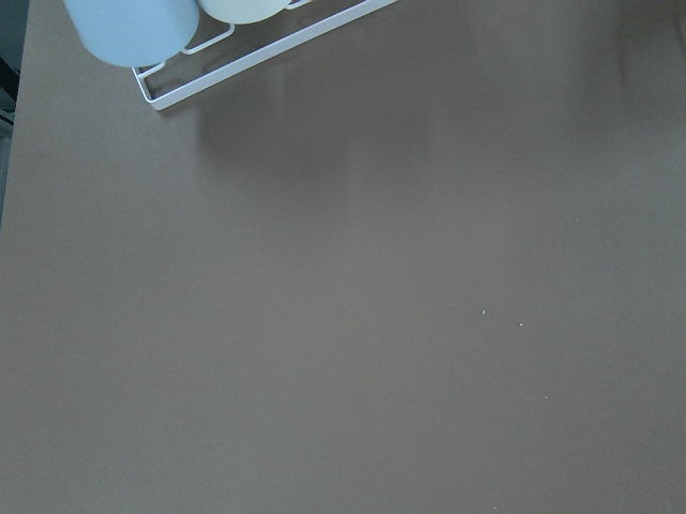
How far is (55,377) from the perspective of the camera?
1.215 feet

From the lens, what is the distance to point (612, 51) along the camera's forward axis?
373 millimetres

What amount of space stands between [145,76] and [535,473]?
0.413 m

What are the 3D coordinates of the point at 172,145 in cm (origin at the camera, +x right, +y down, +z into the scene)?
(-13.4, -9.0, 39.1)

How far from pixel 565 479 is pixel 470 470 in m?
0.062

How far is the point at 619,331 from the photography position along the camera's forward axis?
1.121 feet

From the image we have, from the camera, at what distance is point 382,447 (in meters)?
0.343

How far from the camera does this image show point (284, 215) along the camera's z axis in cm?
37.5

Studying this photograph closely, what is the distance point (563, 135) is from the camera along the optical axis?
366 millimetres

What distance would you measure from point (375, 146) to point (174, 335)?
206 mm

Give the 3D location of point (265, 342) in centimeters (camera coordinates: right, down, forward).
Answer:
(-5.7, 6.0, 36.2)

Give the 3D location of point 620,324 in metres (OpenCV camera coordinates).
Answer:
(0.190, 0.045, 0.342)

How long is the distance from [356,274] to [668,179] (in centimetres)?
23.3

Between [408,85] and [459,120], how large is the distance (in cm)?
4.8

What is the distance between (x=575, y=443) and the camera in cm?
33.2

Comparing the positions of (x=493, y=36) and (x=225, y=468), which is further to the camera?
(x=493, y=36)

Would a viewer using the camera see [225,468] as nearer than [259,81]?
Yes

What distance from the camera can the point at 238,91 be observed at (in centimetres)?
39.3

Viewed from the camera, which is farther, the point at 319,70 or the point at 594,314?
the point at 319,70

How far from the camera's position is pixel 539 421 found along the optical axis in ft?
1.104

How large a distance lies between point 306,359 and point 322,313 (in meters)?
0.035
